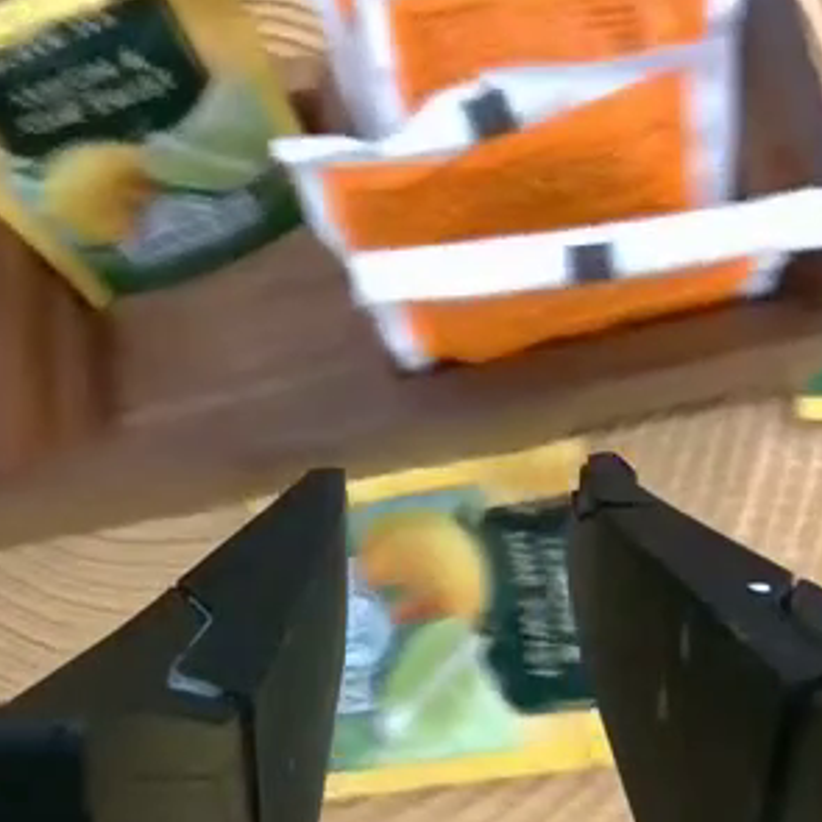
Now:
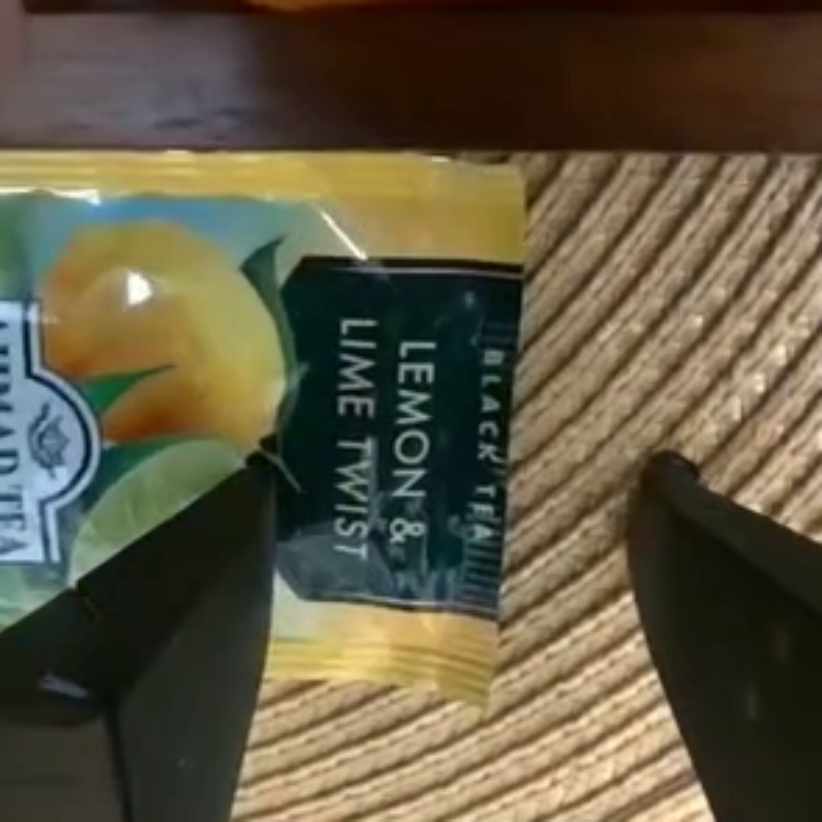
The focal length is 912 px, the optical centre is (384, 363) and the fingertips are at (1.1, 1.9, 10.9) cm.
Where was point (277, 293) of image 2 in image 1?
[477, 529]
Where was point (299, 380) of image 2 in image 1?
[496, 575]
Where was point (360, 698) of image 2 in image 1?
[575, 785]
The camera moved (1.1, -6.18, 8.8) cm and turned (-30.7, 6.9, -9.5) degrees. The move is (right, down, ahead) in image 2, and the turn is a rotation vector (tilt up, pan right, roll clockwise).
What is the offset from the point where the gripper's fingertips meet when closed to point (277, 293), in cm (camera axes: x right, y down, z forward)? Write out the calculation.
Same point in image 1: (477, 529)
Lens distortion: small
Without the rotation = (477, 529) rotated by (30.7, -6.9, 9.5) degrees = (379, 31)
Shift in y = 31 − 293 = -262 px
Pixels from centre = 31 − 363 = -332 px
Depth = (focal length × move down − pixels from centre × move ahead) / shift = (912 × (-6.18) − (-332) × 8.8) / (-262) = (-5636.16 − (-2921.6)) / (-262) = -2714.56 / (-262) = 10.4 cm
Right of the camera = (x − centre x) × depth / focal length = (277 − 384) × 10.4 / 912 = -1.2 cm
Down from the camera = (y − centre y) × depth / focal length = (293 − 363) × 10.4 / 912 = -0.8 cm
From the fingertips = (right, down, depth) − fingertips = (-1.2, -0.8, 10.4) − (1.1, 1.9, 10.9) = (-2.3, -2.7, -0.5) cm
Between the fingers? no
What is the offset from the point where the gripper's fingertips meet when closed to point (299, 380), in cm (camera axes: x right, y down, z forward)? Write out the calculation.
Same point in image 1: (496, 575)
Lens distortion: small
Without the rotation = (496, 575) rotated by (30.7, -6.9, 9.5) degrees = (389, 82)
Shift in y = 82 − 380 = -298 px
Pixels from centre = 82 − 363 = -281 px
Depth = (focal length × move down − pixels from centre × move ahead) / shift = (912 × (-6.18) − (-281) × 8.8) / (-298) = (-5636.16 − (-2472.8)) / (-298) = -3163.36 / (-298) = 10.6 cm
Right of the camera = (x − centre x) × depth / focal length = (299 − 384) × 10.6 / 912 = -1.0 cm
Down from the camera = (y − centre y) × depth / focal length = (380 − 363) × 10.6 / 912 = 0.2 cm
From the fingertips = (right, down, depth) − fingertips = (-1.0, 0.2, 10.6) − (1.1, 1.9, 10.9) = (-2.1, -1.7, -0.3) cm
Between the fingers? maybe
